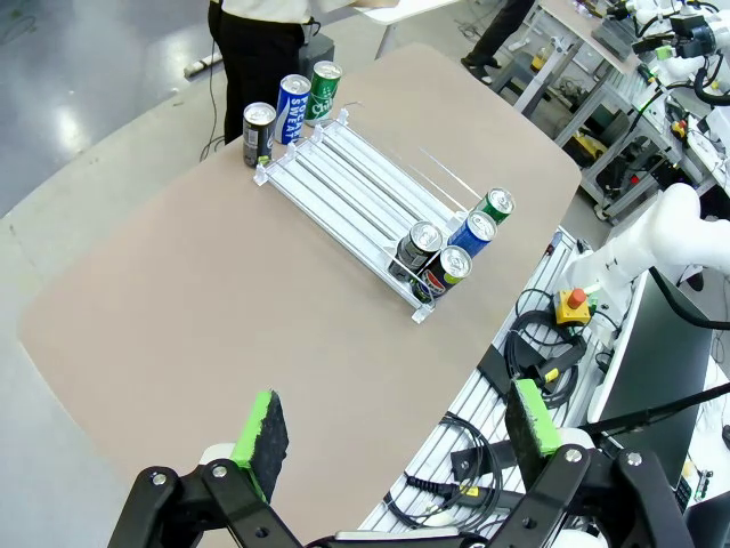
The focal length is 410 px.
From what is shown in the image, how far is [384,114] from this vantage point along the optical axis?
0.856m

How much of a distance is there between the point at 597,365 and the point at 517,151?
1.888ft

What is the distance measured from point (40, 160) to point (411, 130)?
1771 millimetres

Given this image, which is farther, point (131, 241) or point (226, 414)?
point (131, 241)

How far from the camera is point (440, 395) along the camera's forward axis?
2.076 ft

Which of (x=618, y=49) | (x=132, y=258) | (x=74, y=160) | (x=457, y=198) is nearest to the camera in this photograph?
(x=132, y=258)

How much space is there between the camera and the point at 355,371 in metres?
0.613

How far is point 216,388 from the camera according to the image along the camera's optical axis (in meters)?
0.546

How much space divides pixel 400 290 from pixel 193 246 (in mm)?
347

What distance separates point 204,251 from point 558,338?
80.6 cm

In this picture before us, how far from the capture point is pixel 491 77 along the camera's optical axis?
2534 mm

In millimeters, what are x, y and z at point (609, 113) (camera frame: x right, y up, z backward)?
(1784, 1195, -2468)

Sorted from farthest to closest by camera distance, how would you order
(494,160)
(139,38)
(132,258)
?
(139,38) → (494,160) → (132,258)

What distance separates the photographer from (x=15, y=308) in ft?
3.966

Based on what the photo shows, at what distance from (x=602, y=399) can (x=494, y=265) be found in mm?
429

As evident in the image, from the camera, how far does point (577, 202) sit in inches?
91.89

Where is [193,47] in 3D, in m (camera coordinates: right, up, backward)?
(-0.999, 1.351, -2.017)

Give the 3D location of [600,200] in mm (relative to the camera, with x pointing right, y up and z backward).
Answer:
(1481, 487, -2269)

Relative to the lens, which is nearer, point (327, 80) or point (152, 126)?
point (327, 80)

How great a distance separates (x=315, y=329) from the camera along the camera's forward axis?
0.623 metres

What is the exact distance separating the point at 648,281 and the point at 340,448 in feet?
3.303

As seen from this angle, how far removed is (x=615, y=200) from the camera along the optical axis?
7.326ft

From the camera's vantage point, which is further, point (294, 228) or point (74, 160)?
point (74, 160)
